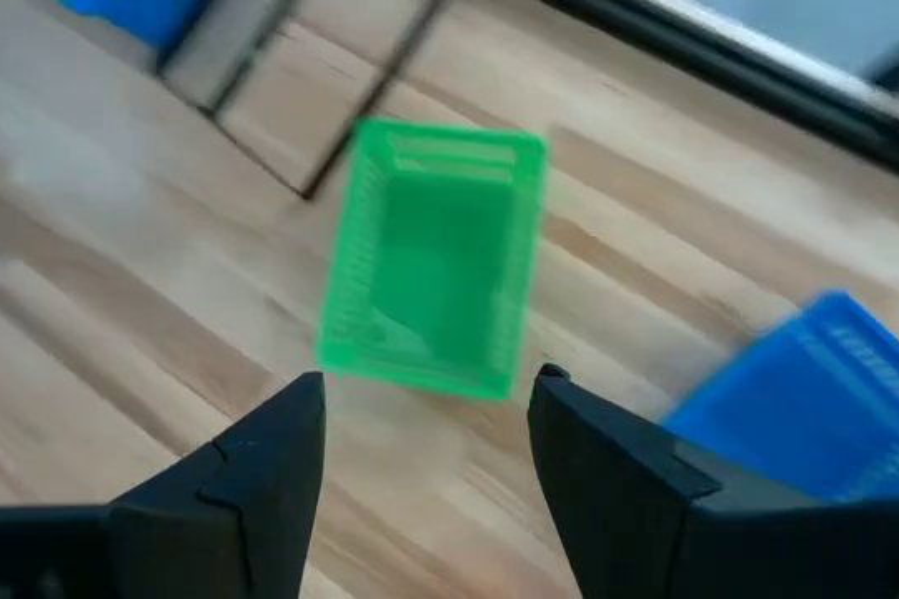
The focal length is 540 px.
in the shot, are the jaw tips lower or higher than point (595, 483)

higher

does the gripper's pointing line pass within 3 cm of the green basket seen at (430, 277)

no

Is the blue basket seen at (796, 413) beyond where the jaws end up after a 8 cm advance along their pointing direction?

yes

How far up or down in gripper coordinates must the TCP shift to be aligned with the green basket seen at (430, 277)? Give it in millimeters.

down 58 mm

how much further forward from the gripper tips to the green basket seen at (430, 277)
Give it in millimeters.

about 254 mm

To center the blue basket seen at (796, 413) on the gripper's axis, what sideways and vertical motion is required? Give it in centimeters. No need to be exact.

right 24 cm and down 12 cm

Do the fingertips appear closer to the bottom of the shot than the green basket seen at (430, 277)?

yes

